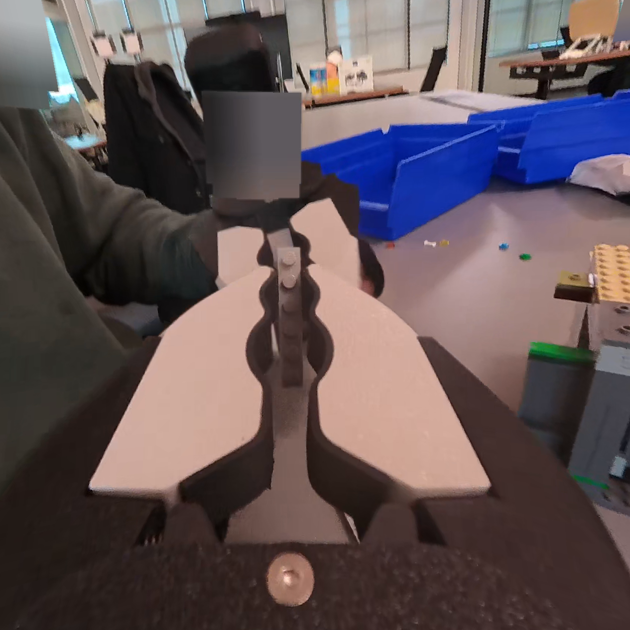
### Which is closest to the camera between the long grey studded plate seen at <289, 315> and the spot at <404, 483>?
the spot at <404, 483>

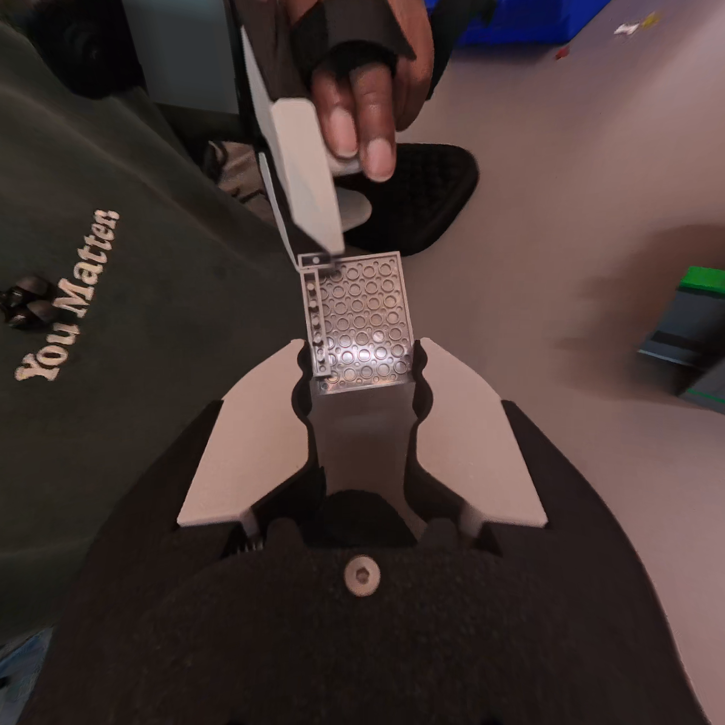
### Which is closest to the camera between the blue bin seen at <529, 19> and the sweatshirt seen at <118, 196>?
the sweatshirt

